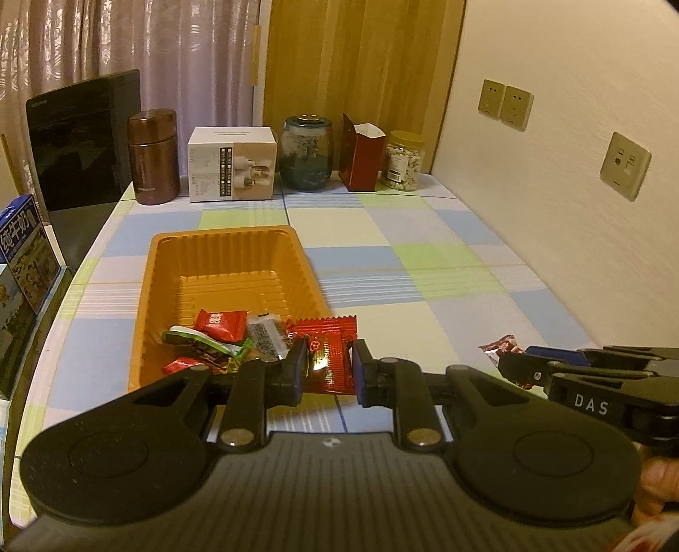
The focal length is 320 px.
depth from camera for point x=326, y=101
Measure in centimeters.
About 71.3cm from the camera.
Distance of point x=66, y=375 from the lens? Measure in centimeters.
The camera is 27.0cm from point x=66, y=375.
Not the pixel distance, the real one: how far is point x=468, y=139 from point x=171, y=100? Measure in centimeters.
I'd say 137.6cm.
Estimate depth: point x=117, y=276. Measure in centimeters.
It's roughly 42.0cm from the lens.
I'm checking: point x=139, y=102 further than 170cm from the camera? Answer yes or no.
no
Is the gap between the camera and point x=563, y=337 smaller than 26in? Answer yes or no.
yes
